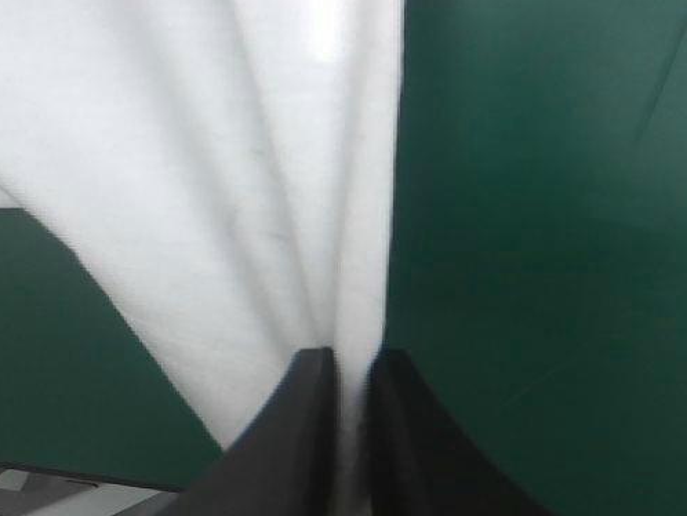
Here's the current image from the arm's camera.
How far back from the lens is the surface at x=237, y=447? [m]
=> About 0.087 meters.
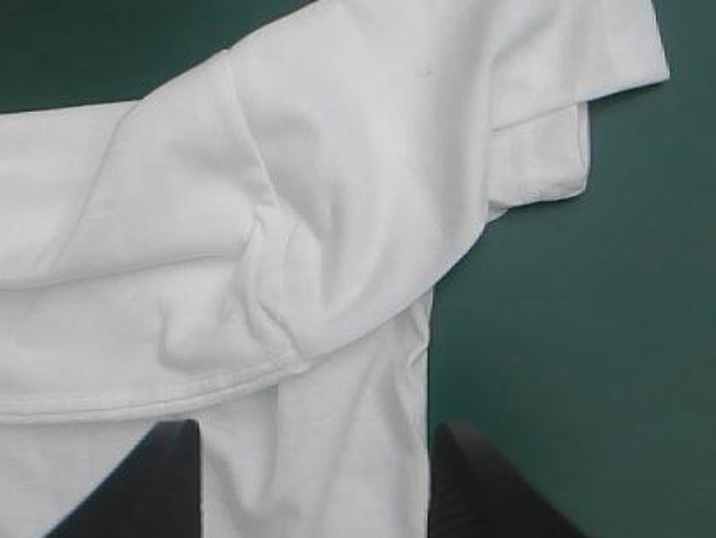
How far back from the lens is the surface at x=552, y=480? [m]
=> About 0.306 meters.
